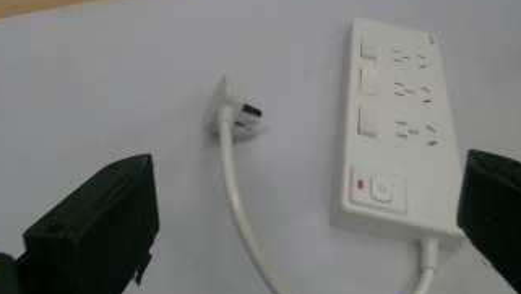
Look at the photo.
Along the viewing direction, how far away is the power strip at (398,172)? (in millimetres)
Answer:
approx. 239 millimeters
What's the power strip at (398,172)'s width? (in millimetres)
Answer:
approx. 88 millimeters
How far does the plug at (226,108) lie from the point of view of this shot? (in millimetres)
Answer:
approx. 238 millimeters
